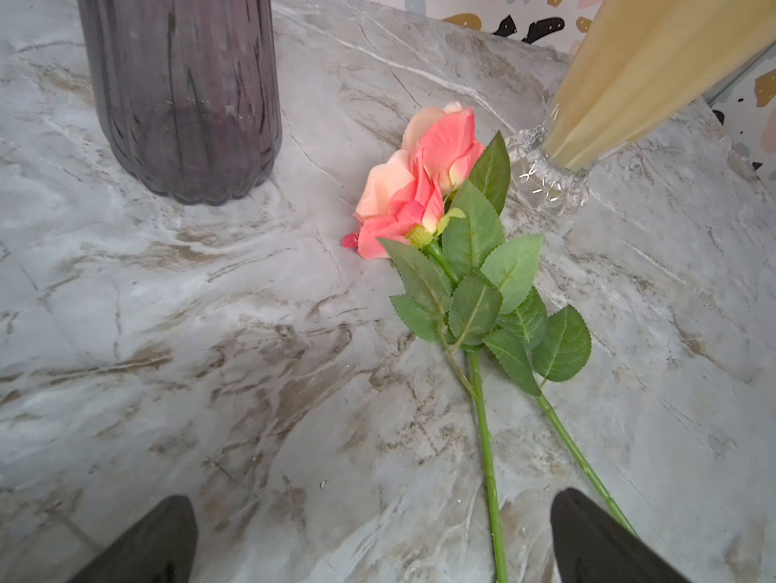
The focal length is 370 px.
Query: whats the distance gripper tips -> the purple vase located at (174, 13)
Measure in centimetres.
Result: 19.5
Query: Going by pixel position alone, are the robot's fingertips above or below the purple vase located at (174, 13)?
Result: below
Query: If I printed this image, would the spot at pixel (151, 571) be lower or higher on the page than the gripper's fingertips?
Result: lower
